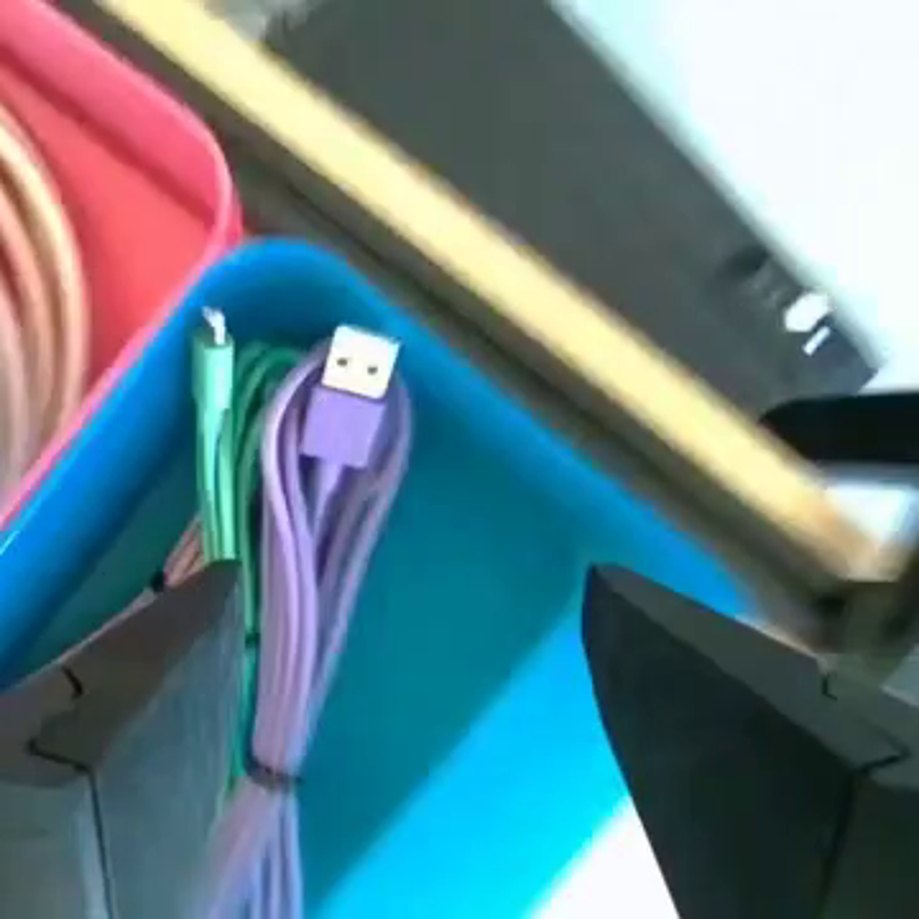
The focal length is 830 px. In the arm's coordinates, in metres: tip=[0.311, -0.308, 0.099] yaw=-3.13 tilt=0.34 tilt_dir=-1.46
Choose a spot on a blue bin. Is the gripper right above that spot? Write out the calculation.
Blue bin: at (555, 636)
Spot straight below the gripper: (400, 521)
Offset right in the image ~ 0.042 m
Offset up in the image ~ -0.030 m
Image right, in the arm's axes = (cos(yaw), sin(yaw)) = (cos(-3.13), sin(-3.13)) = (-1.000, -0.012)
Image up, in the arm's axes = (-sin(yaw), cos(yaw)) = (0.012, -1.000)
Move = offset right * image right + offset up * image up = 0.042 * (-1.000, -0.012) + (-0.030) * (0.012, -1.000) = (-0.042, 0.029) m
Target = tip + move = (0.311, -0.308) + (-0.042, 0.029) = (0.269, -0.279) m
Length of the move = sqrt((-0.042)**2 + 0.029**2) = 0.051 m
Lined up (within 0.02 m)? 0.051 >= 0.02, so no
